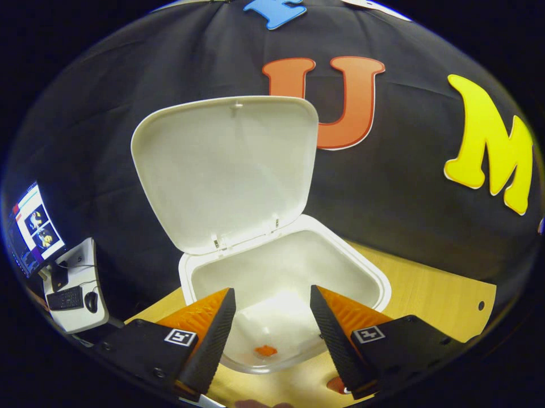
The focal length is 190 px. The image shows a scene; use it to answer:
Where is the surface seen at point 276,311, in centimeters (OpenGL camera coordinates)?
(1.1, -30.7, -38.4)

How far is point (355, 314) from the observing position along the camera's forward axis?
0.09 m

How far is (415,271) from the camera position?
17.20 inches

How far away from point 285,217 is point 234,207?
8.8 centimetres

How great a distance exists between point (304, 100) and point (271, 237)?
0.726 feet

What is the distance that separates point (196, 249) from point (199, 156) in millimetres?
142

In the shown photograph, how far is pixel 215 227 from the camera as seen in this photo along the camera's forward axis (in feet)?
0.76

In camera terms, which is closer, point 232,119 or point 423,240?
point 232,119

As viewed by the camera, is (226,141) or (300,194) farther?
(300,194)

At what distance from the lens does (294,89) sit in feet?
1.41

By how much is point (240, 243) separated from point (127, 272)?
36.44 inches

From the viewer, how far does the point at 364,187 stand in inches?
18.05

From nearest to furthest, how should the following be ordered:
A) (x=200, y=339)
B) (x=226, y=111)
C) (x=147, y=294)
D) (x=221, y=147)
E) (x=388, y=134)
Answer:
(x=200, y=339) → (x=226, y=111) → (x=221, y=147) → (x=388, y=134) → (x=147, y=294)

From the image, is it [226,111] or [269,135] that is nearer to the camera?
[226,111]

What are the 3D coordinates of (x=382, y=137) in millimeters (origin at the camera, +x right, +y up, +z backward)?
(265, 183, -355)

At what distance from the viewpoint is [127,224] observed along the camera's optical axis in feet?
1.96

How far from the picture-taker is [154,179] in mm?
158

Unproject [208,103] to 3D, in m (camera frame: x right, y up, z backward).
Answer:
(-0.062, 0.110, -0.144)

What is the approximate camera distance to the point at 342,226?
583mm

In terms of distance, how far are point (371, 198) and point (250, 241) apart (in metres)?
0.38

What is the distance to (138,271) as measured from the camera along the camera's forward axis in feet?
2.45

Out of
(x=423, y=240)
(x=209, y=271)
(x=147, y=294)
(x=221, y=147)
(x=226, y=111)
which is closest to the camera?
(x=226, y=111)

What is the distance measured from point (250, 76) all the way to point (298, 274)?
0.68 metres
